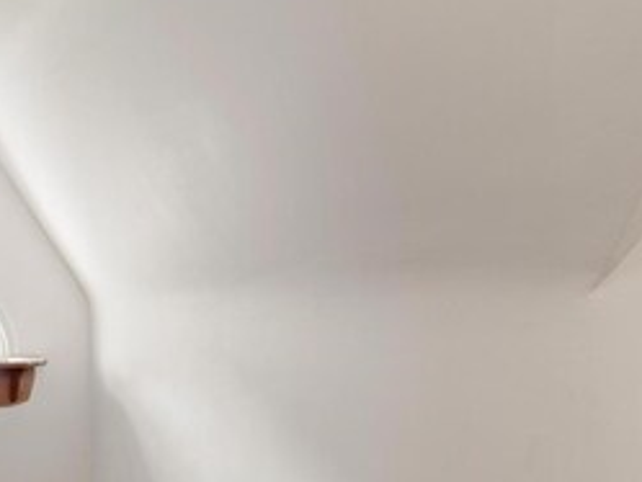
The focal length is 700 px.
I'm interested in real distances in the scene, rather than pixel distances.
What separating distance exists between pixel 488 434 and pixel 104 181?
1.38 m

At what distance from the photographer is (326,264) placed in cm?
166

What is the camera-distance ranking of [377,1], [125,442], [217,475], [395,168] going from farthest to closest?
[125,442]
[217,475]
[395,168]
[377,1]

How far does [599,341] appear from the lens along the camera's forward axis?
1212mm

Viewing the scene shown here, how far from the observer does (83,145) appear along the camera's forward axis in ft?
6.78

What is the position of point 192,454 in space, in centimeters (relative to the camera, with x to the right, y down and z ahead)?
(-44, 73, 230)

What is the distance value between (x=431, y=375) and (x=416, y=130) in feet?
1.68

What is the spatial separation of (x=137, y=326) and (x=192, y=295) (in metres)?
0.55

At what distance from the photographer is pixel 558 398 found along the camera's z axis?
1.26 metres

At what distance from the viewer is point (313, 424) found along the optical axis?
176cm

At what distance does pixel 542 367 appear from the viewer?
1288 millimetres

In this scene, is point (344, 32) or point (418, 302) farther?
point (418, 302)

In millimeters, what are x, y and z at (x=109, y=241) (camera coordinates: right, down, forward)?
(-784, 1, 2500)

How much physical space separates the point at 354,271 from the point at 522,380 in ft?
1.45

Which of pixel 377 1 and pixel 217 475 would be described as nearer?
pixel 377 1

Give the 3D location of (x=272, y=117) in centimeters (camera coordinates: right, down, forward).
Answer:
(-11, -24, 141)

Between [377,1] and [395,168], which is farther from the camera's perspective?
[395,168]

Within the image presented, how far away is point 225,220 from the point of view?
71.4 inches

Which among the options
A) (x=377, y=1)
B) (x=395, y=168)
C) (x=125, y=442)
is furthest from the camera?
(x=125, y=442)

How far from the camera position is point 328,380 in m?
1.71

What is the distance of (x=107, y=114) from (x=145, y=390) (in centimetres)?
125

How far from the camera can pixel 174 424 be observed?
7.98ft

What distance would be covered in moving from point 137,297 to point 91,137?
32.8 inches
